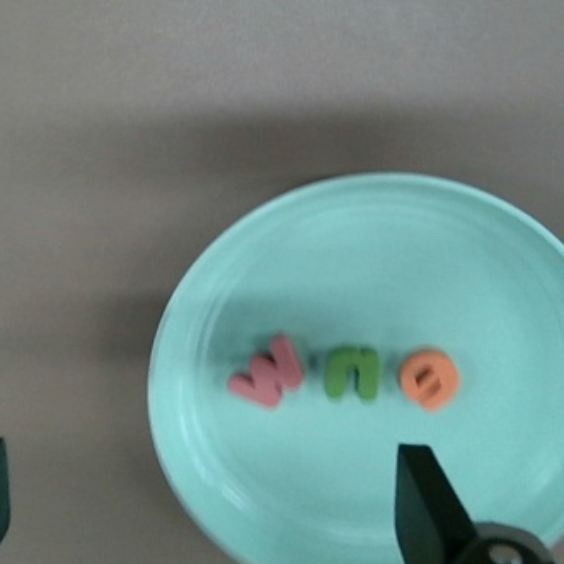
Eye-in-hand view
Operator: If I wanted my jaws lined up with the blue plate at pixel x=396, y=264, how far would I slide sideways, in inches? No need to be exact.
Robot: right 3 inches
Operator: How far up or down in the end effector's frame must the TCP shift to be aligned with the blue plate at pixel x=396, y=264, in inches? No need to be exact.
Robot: up 1 inch
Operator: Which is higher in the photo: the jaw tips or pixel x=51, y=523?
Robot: the jaw tips
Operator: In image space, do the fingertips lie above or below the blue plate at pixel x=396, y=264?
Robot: below
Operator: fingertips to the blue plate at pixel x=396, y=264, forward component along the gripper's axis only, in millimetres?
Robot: 123 millimetres
